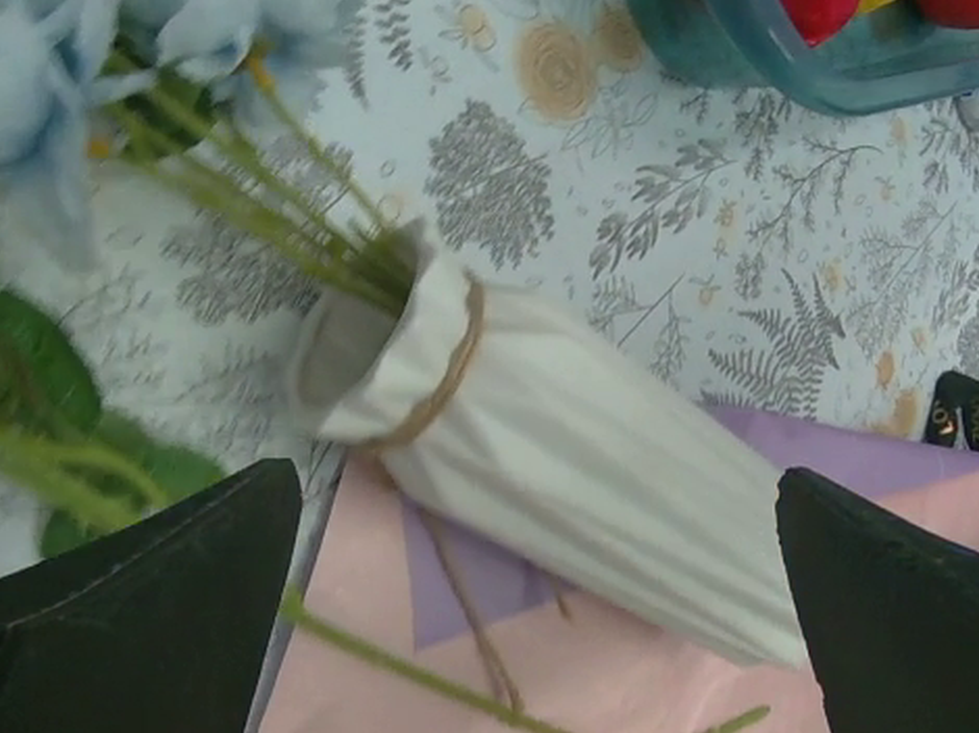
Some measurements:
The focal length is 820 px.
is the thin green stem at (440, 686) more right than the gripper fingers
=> No.
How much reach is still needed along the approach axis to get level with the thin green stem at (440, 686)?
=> 2.6 centimetres.
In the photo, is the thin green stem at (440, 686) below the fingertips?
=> Yes.
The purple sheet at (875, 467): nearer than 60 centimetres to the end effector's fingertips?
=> Yes.
